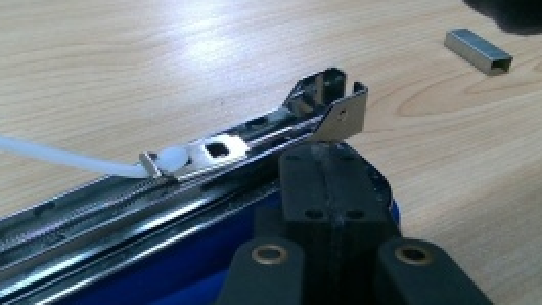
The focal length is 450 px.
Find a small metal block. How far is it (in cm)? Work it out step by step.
Pixel: (485, 56)
Edges: (446, 33), (508, 70)
Size in pixels = sqrt((508 - 446)^2 + (70 - 33)^2) = 72 px
Physical size ≈ 3.7 cm
Depth = focal length * physical size / size in pixels = 450 * 3.7 / 72 = 23.1 cm
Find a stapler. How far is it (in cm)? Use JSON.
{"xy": [142, 293], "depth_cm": 8.7}
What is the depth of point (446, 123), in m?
0.179
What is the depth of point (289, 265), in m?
0.066
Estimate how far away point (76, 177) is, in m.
0.151
